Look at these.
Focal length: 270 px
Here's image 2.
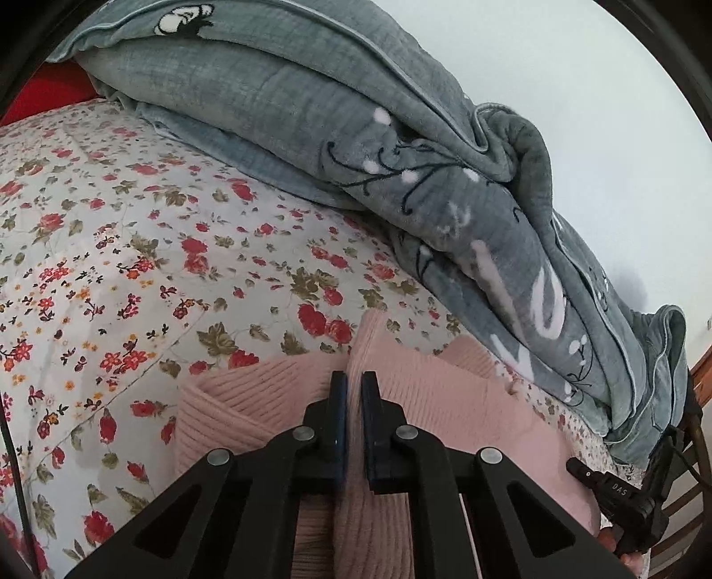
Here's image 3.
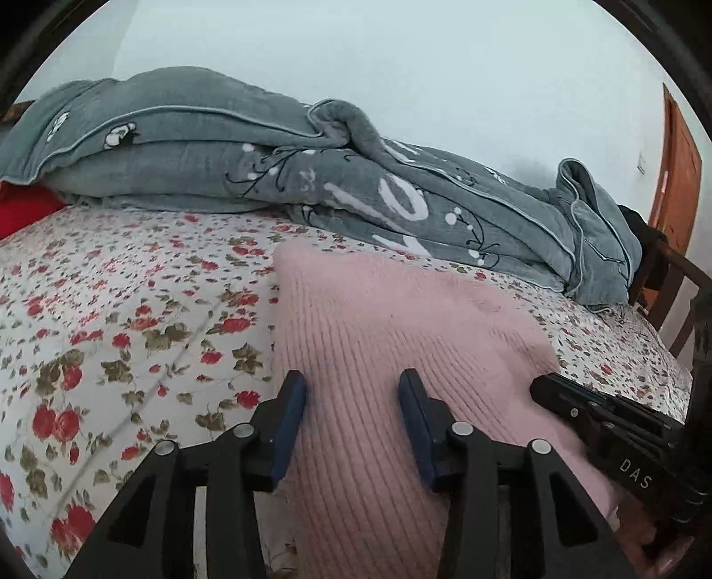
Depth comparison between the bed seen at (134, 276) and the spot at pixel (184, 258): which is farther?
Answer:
The spot at pixel (184, 258).
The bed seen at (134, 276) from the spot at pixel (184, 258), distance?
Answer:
6.6 centimeters.
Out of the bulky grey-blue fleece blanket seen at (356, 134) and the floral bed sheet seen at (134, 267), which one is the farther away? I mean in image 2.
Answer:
The bulky grey-blue fleece blanket.
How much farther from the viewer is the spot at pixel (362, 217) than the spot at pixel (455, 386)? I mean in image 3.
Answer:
30.3 centimeters.
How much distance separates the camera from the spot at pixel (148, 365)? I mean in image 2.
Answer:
9.1 centimeters.
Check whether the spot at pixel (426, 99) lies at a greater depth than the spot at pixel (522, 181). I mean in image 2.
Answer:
No.
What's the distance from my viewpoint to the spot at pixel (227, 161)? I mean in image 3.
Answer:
34.8 centimeters.
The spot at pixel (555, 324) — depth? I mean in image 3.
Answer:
34.2 centimeters.
